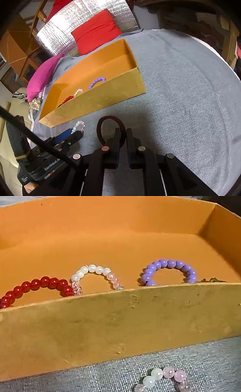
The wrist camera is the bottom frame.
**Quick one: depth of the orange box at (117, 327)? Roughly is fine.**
About 0.12 meters.

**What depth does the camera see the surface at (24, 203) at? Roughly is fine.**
About 0.23 meters.

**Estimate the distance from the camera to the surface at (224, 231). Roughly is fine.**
About 0.27 meters.

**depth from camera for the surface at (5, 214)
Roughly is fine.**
About 0.23 meters.

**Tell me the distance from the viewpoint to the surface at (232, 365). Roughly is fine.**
About 0.14 meters.

